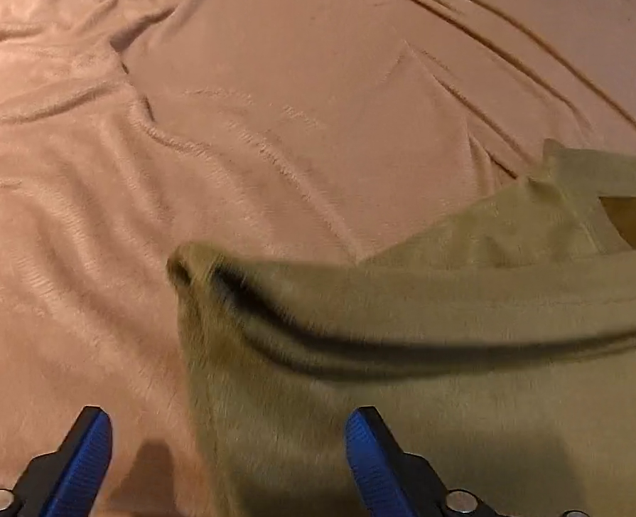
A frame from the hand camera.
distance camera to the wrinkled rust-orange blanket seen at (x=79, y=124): 0.194 m
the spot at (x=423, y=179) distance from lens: 0.192 m
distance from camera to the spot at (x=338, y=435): 0.127 m
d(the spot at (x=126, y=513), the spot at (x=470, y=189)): 0.188 m
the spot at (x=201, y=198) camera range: 0.175 m
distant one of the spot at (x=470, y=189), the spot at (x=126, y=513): the spot at (x=470, y=189)
